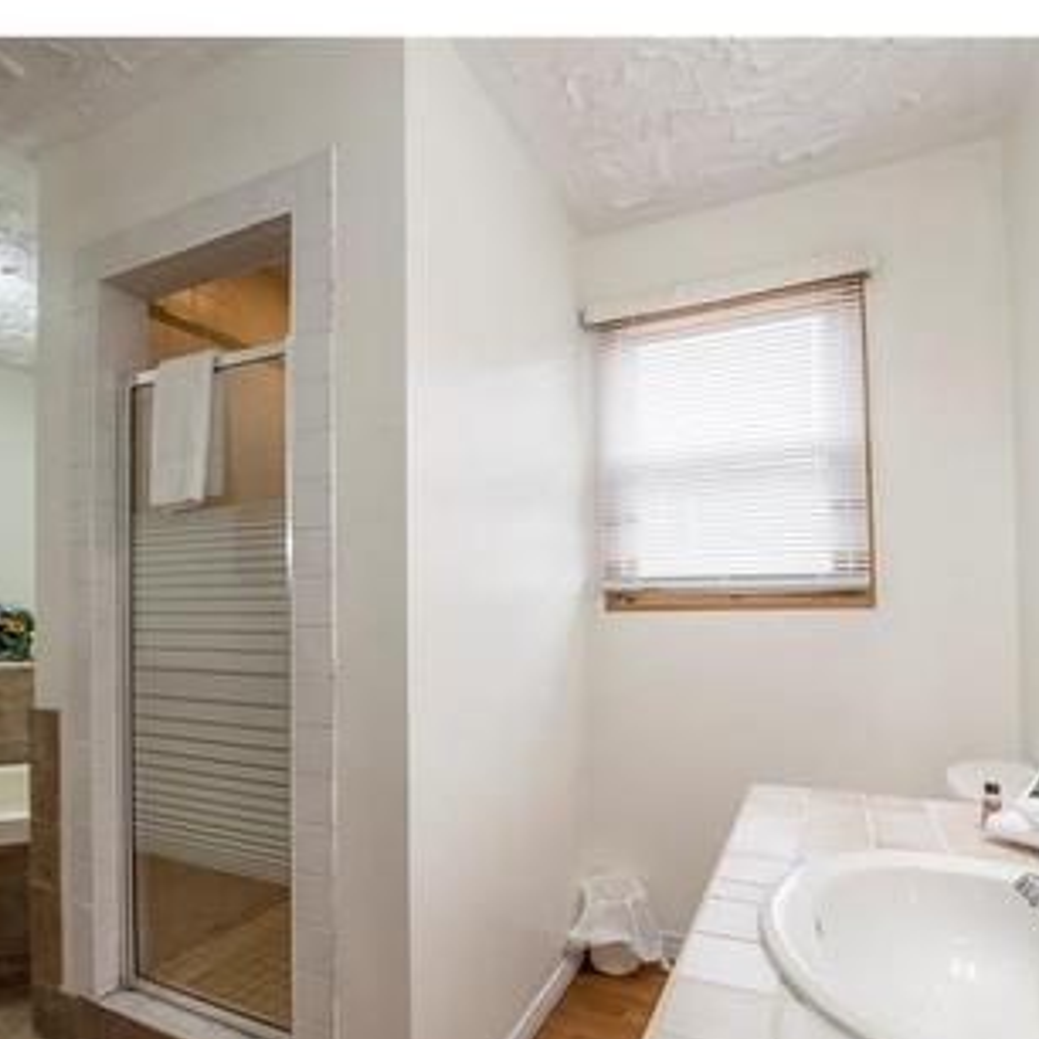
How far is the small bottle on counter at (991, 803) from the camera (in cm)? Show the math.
Opposite edges: (986, 778), (986, 827)
Actual span ≈ 8.5 cm
Span in the image = 827 - 778 = 49 px
Focal length ≈ 610 px
Depth = focal length · actual span / span in the image = 610 · 8.5 / 49 = 105.8 cm
